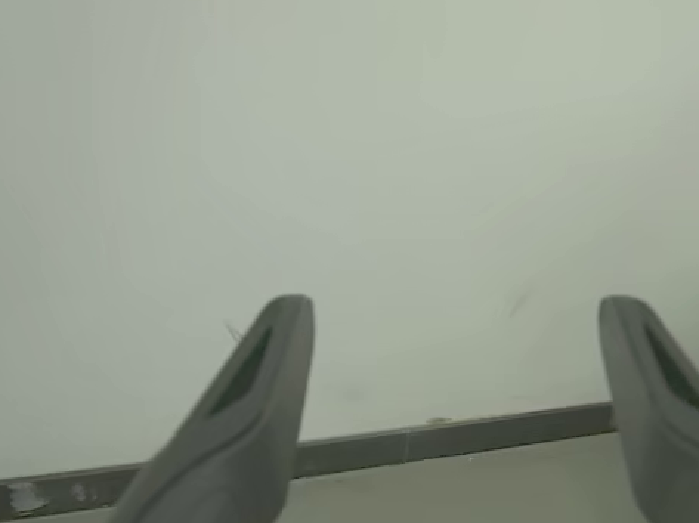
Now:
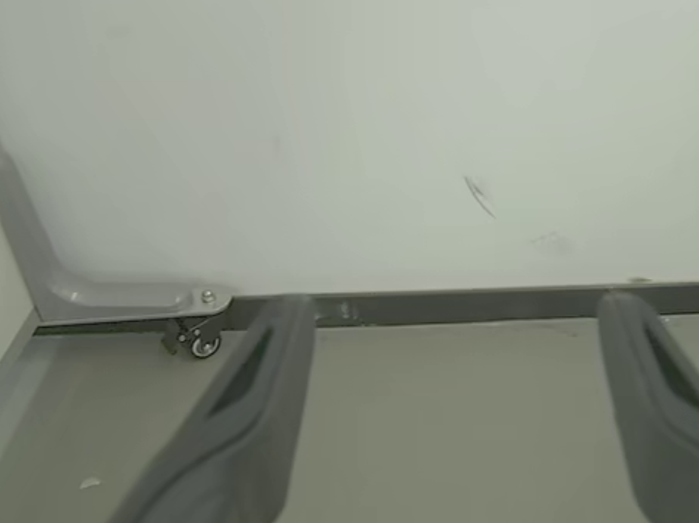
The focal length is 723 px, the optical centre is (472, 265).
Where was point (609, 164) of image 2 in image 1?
[395, 303]
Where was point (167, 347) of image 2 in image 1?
out of view
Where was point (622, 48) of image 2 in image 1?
[402, 180]
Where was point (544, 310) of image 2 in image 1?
[331, 465]
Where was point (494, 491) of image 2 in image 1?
out of view
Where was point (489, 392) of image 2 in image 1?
out of view
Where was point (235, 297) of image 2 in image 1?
out of view
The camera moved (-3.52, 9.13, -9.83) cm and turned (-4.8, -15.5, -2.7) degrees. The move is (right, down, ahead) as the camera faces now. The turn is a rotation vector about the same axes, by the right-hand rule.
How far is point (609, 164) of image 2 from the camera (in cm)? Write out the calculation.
Match in image 1: (395, 303)
Lens distortion: small
With the camera's turn undone = (395, 303) rotated by (4.8, 15.5, 2.7) degrees = (592, 243)
Parallax in y = 243 - 164 = 79 px
Pixels from centre = 243 - 265 = -22 px
Depth = (focal length * move down - pixels from centre * move ahead) / parallax = (723 * 9.13 - (-22) * (-9.83)) / 79 = (6600.99 - 216.26) / 79 = 6384.73 / 79 = 80.8 cm
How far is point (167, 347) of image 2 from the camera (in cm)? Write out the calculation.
Match in image 1: out of view, so can't triangulate
Estimated depth ~ 82.9 cm
